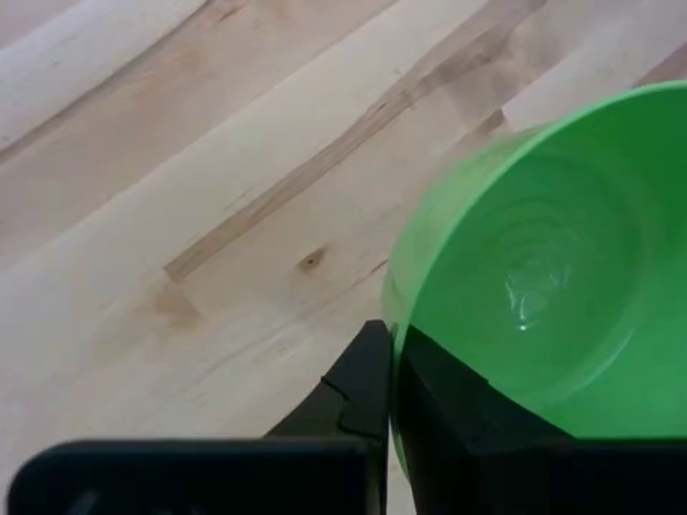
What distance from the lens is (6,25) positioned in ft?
0.756

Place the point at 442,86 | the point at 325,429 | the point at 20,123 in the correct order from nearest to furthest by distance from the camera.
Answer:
the point at 325,429 < the point at 20,123 < the point at 442,86

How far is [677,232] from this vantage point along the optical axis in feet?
0.461

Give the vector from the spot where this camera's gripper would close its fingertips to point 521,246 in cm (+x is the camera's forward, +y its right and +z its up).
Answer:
(3.2, 4.3, 2.4)

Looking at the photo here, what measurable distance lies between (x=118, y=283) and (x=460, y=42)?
0.808 ft

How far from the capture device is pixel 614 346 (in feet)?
0.506

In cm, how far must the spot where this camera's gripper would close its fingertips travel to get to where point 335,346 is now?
17.1

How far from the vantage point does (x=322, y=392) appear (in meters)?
0.071

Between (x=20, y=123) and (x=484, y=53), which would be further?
(x=484, y=53)

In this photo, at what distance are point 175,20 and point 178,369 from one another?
189mm

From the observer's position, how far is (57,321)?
24.1cm

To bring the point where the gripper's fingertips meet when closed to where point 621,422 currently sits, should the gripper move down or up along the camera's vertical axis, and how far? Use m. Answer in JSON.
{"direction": "down", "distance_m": 0.032}

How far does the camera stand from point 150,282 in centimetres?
25.1

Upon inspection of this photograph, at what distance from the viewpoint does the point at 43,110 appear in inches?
9.28

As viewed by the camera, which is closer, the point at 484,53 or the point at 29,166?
the point at 29,166

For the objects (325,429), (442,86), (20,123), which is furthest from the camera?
(442,86)

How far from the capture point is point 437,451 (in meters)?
0.069

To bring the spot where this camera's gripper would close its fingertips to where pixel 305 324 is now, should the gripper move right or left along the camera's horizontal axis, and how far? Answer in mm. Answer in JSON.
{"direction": "left", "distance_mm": 33}

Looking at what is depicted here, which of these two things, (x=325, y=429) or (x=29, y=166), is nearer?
(x=325, y=429)

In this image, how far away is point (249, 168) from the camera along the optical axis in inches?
10.28

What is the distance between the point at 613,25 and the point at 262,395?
1.098 feet

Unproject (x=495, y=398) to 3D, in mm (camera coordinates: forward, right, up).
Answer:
(69, 23, -21)

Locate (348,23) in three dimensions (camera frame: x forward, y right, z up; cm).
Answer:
(27.1, 0.3, 13.6)

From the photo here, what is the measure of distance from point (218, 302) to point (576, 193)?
19.1 centimetres

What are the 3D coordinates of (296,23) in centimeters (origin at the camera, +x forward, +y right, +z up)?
(26.4, -2.7, 13.3)

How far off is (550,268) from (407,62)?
0.601 feet

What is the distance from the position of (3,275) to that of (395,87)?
9.32 inches
